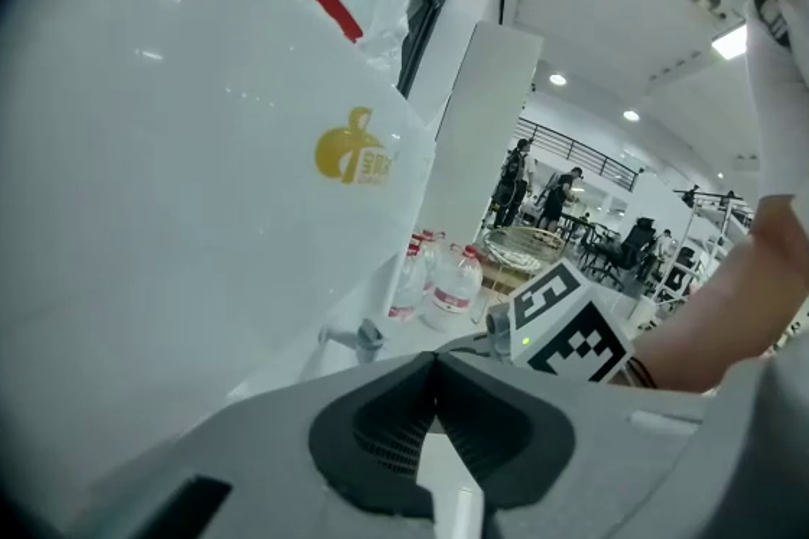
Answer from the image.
Q1. What length does the bottle @ 457,286 have, in inches? No need to be exact. Tell me briefly.
A1. It's 20 inches long.

Q2. Could a parallel gripper set to 19 inches close around the bottle @ 457,286? True or false?
A2. True.

Q3. So how far away from us is the bottle @ 457,286 in this picture, in inches? No need to be exact. Tell me briefly.
A3. Around 45 inches.

